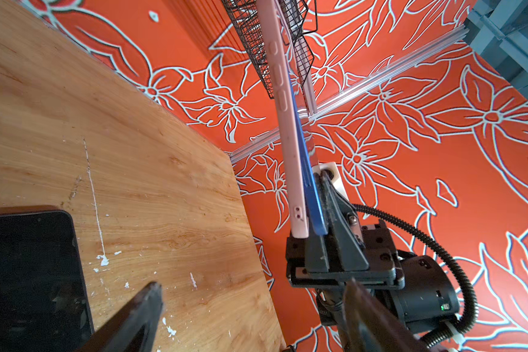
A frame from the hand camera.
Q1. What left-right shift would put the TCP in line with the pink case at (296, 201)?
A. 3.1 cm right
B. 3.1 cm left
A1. A

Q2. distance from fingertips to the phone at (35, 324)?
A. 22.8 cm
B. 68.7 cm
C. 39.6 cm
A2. A

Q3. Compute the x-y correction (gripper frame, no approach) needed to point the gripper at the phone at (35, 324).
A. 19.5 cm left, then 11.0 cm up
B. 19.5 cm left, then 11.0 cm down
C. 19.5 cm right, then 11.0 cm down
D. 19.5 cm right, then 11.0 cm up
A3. B

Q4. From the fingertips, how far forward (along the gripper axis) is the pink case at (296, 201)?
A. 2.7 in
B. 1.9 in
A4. B

